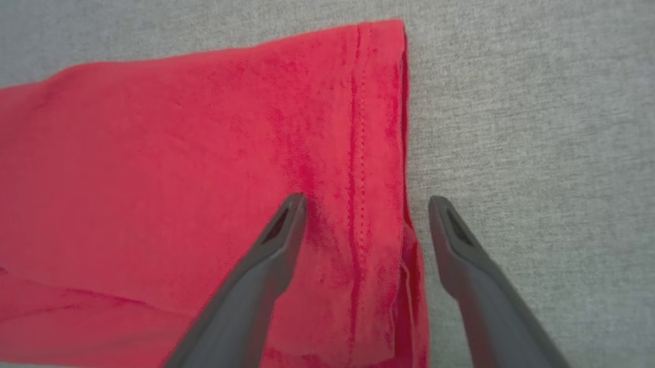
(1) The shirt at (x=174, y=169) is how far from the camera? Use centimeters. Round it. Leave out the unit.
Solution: 14
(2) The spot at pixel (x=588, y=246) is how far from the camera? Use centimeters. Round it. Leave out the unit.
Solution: 10
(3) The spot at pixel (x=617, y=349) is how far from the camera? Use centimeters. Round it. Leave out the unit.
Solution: 9
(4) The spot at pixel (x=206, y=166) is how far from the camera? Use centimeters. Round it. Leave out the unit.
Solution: 13
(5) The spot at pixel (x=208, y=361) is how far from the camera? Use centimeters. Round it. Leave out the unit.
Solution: 6
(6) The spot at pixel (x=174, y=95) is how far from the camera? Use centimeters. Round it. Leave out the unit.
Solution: 14
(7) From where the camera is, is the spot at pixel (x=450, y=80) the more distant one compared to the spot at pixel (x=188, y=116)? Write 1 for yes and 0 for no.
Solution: 0
